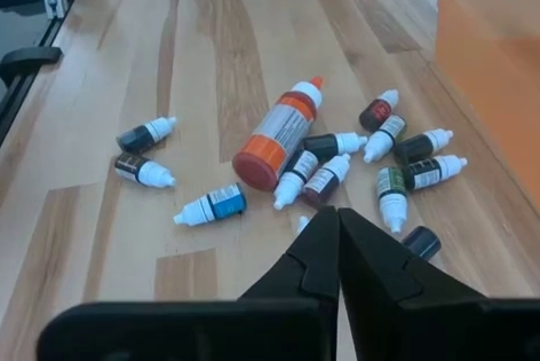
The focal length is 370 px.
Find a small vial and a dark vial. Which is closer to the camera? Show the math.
Small vial: at (135, 167), depth ≈ 26.9 cm
Dark vial: at (374, 115), depth ≈ 29.9 cm
Compare the depths: 26.9 < 29.9
Closer to the camera: small vial
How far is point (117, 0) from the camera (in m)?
0.499
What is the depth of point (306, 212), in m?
0.258
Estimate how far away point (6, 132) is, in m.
0.326
